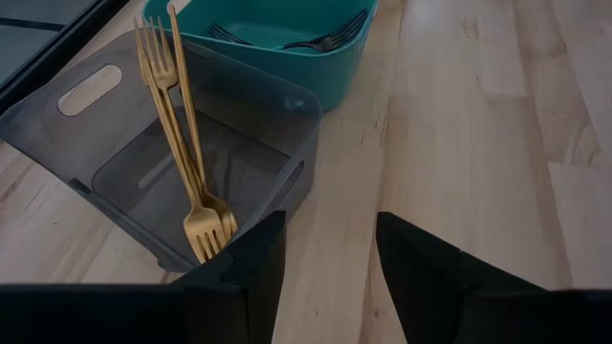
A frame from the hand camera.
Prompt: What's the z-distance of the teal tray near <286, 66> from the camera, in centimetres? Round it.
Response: 24 cm

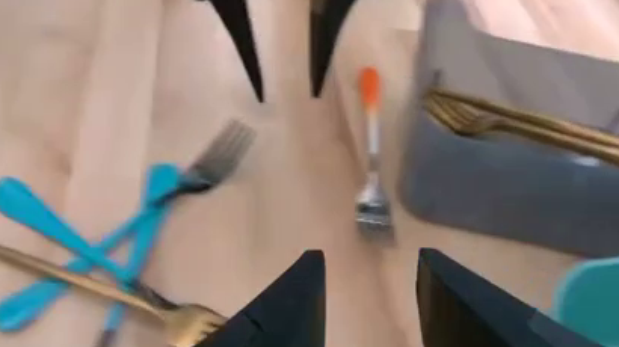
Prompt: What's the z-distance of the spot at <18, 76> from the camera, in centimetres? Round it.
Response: 36 cm

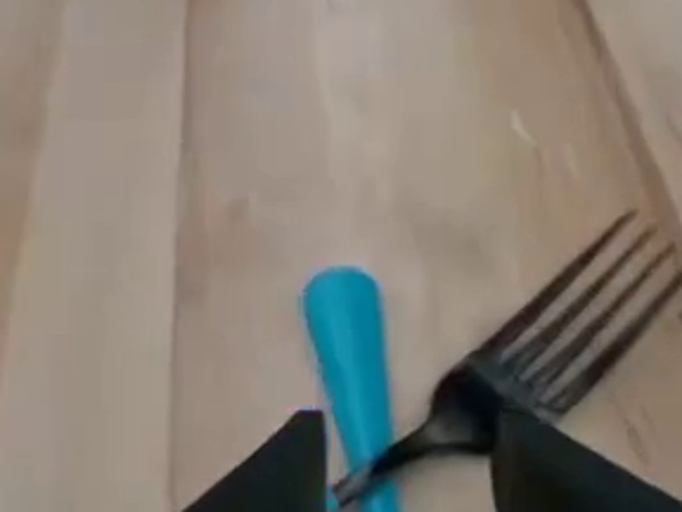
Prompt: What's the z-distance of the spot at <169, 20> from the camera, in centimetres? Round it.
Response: 28 cm

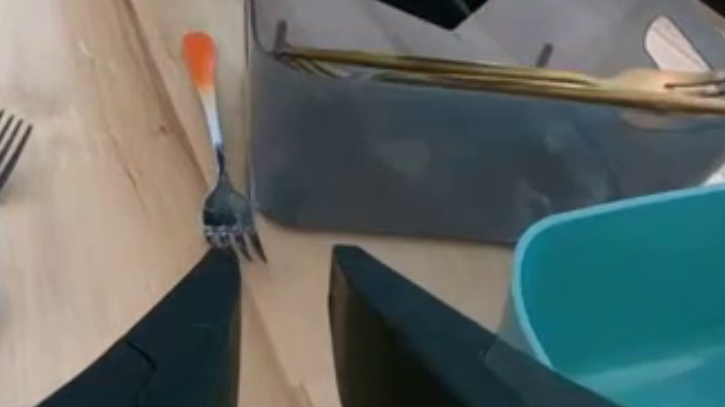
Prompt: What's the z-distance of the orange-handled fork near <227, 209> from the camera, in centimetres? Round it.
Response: 30 cm

